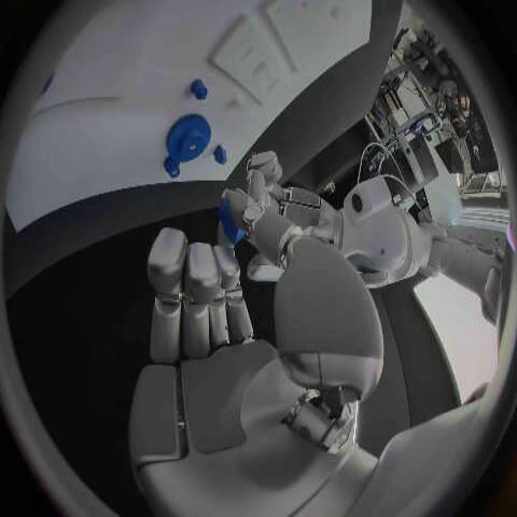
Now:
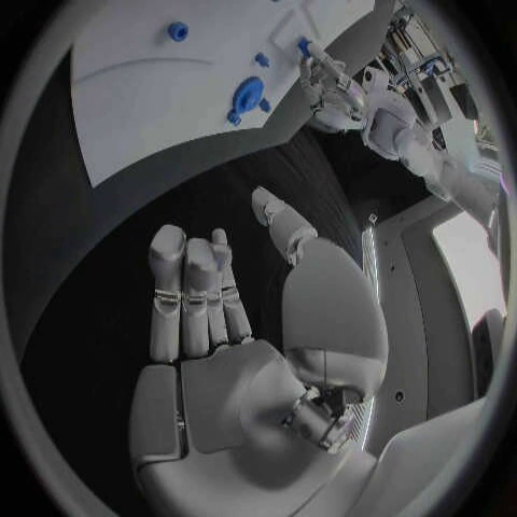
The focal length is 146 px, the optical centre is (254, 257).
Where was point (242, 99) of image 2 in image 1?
[179, 143]
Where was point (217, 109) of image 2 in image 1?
[145, 155]
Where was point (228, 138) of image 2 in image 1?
[180, 189]
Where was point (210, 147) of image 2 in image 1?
[155, 197]
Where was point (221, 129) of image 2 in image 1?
[161, 179]
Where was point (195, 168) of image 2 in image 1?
[139, 218]
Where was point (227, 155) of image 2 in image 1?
[184, 207]
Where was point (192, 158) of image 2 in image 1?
[131, 208]
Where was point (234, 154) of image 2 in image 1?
[193, 206]
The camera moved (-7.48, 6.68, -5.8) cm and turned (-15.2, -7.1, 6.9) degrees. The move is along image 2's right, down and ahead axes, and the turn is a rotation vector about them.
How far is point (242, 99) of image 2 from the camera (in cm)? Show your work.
Match in image 1: (179, 143)
Lens distortion: too large to triangulate
Estimated depth ≈ 18.2 cm
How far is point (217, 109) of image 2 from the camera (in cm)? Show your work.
Match in image 1: (145, 155)
Lens distortion: too large to triangulate
Estimated depth ≈ 17.9 cm
